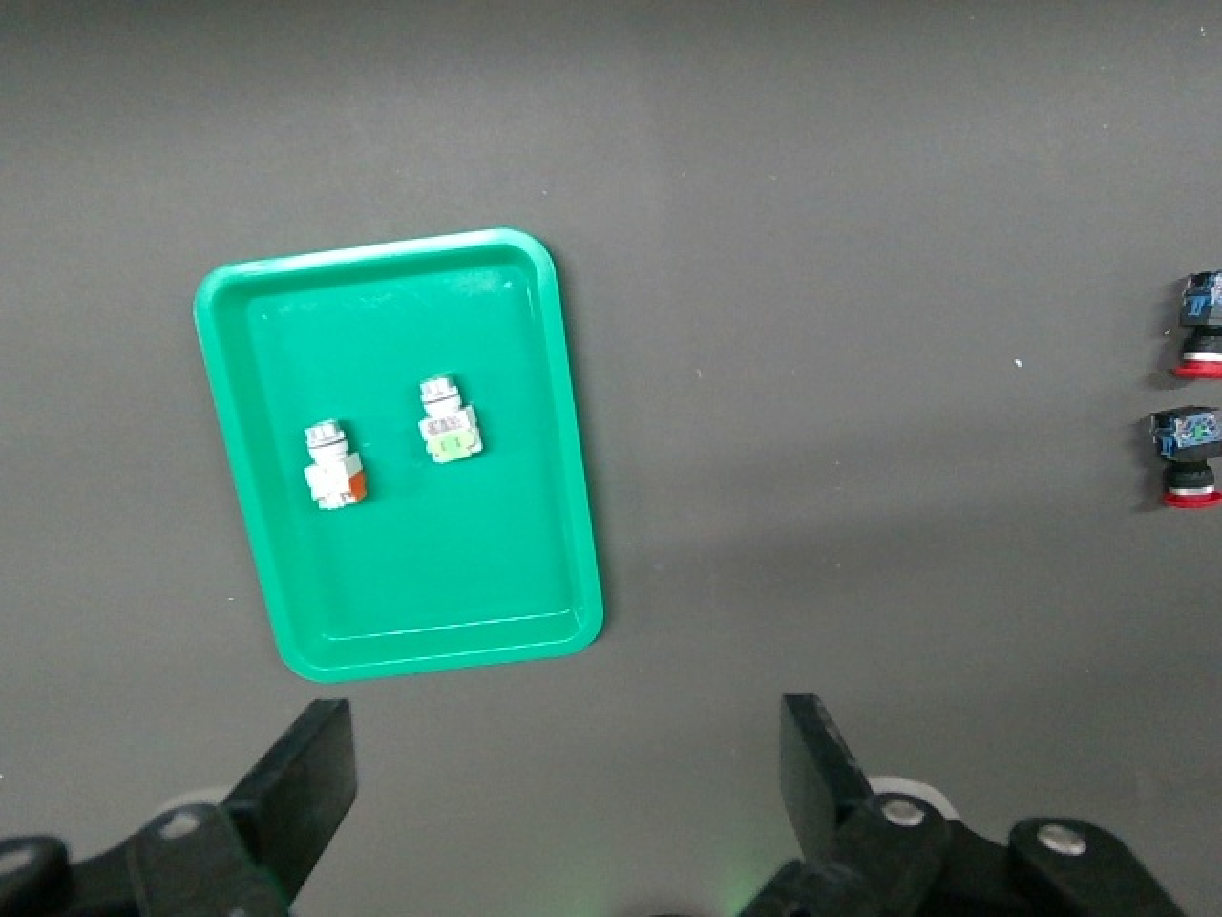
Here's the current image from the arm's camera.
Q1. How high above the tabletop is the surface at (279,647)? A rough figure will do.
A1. Its height is 24 millimeters.

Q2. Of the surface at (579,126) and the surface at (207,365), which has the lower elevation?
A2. The surface at (579,126) is lower.

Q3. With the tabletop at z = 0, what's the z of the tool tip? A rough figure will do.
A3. The drop is 427 millimeters.

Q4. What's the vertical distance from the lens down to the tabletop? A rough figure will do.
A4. It's 572 millimeters up.

